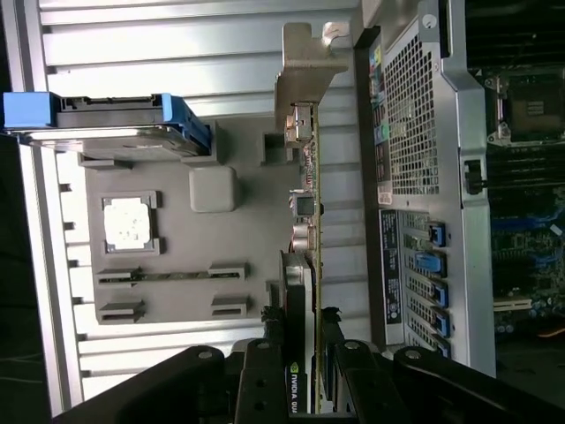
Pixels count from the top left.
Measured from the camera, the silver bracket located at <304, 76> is 0.129 m away.
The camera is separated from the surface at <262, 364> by 0.095 m.
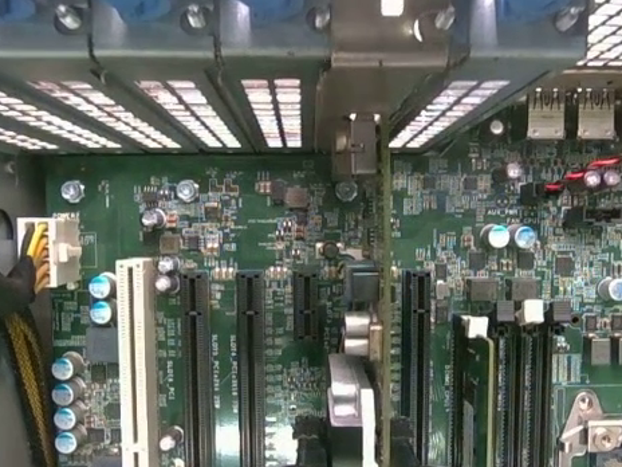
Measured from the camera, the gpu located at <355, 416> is 0.127 m away.
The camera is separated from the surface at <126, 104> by 0.121 m.
